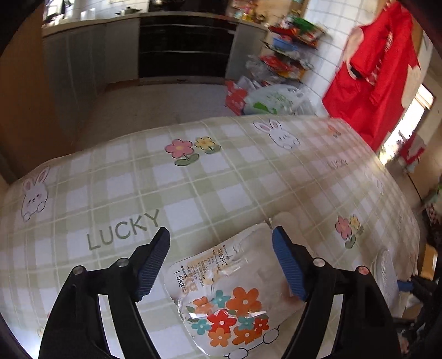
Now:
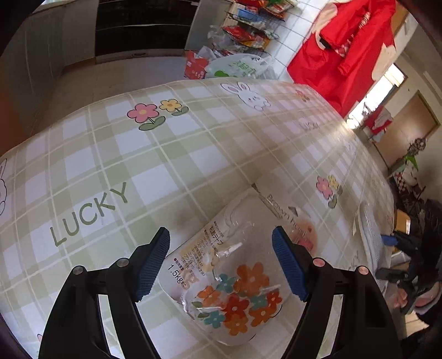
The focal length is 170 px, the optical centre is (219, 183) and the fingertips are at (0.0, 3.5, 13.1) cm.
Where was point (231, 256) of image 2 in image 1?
[231, 277]
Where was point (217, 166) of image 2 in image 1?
[240, 204]
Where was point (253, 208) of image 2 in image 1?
[261, 240]
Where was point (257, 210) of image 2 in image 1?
[265, 242]
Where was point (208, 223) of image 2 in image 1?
[218, 245]
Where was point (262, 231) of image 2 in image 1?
[264, 261]
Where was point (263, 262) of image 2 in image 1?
[259, 289]
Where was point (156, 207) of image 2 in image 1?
[182, 234]
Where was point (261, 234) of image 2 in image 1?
[263, 263]
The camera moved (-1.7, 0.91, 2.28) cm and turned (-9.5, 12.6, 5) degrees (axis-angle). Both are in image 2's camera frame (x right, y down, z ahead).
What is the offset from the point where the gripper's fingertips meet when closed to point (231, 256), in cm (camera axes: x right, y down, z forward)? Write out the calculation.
In image 1: (231, 277)
Lens distortion: too large to triangulate
Estimated depth ≈ 13.1 cm
Right of the camera ≈ 1.0 cm
Down from the camera ≈ 6.0 cm
Offset = (right, down, depth) − fingertips = (1.0, 6.0, 13.1) − (0.0, 3.5, 13.1) = (1.0, 2.5, 0.0) cm
If I closed now, would that point be between the fingertips? no
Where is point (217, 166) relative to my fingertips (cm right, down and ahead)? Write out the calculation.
In image 1: (240, 204)
Lens distortion: small
Without the rotation = (240, 204) rotated by (9.5, -12.6, -5) degrees = (203, 175)
Disparity in x = 203 − 217 = -14 px
Pixels from centre = 203 − 219 = -16 px
Depth = (focal length × move right − pixels from centre × move ahead) / disparity = (170 × (-1.7) − (-16) × 2.28) / (-14) = (-289 − (-36.48)) / (-14) = -252.52 / (-14) = 18.0 cm
Right of the camera = (x − centre x) × depth / focal length = (217 − 219) × 18.0 / 170 = -0.2 cm
Down from the camera = (y − centre y) × depth / focal length = (166 − 183) × 18.0 / 170 = -1.8 cm
Offset = (right, down, depth) − fingertips = (-0.2, -1.8, 18.0) − (0.0, 3.5, 13.1) = (-0.2, -5.3, 4.9) cm
If I closed now, would that point be between the fingertips? no
